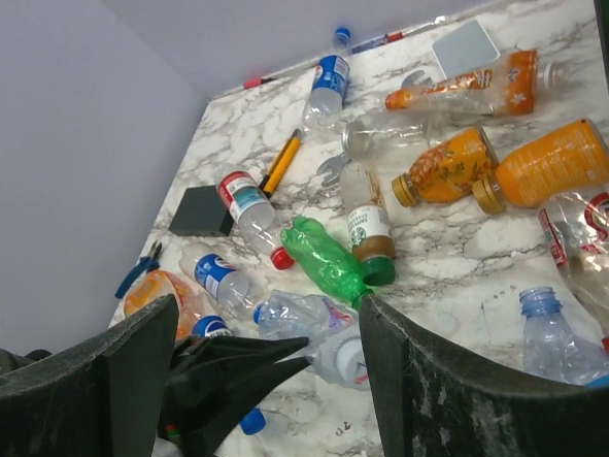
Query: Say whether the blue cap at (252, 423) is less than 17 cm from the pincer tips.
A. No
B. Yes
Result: A
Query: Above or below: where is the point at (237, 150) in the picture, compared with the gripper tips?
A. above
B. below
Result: A
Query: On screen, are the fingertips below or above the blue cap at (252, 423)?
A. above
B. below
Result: A
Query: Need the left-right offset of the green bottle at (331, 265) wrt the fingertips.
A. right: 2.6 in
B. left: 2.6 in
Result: A
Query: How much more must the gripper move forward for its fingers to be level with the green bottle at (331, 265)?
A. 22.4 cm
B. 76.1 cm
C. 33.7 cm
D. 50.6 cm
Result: A
